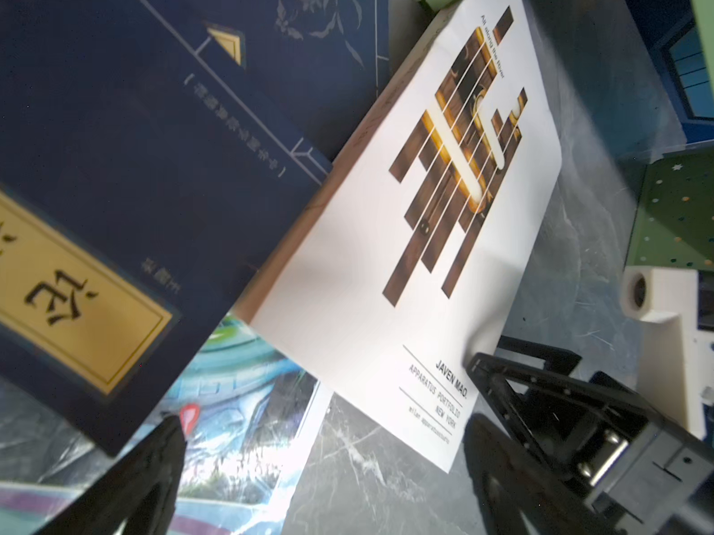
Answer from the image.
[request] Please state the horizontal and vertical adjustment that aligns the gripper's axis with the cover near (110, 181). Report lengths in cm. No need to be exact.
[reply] 7 to the left; 6 up
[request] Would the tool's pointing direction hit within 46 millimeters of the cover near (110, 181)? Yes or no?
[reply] no
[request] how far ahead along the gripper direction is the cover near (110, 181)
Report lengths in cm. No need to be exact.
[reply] 5
